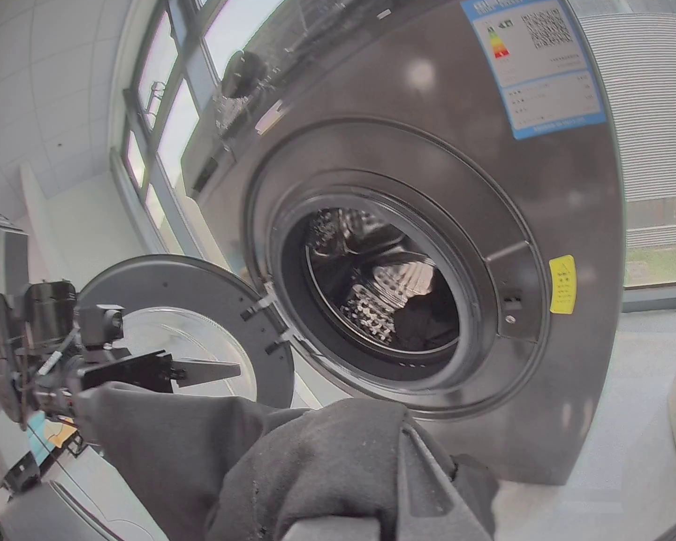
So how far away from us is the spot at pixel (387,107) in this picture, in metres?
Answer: ~0.176 metres
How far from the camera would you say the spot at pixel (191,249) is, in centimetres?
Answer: ~240.2 centimetres
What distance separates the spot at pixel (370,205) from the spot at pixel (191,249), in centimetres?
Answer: ~267.7 centimetres
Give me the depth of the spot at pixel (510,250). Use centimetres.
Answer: ~17.1 centimetres
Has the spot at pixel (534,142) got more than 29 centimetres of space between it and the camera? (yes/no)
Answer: No
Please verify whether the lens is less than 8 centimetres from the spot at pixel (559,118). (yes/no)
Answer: No
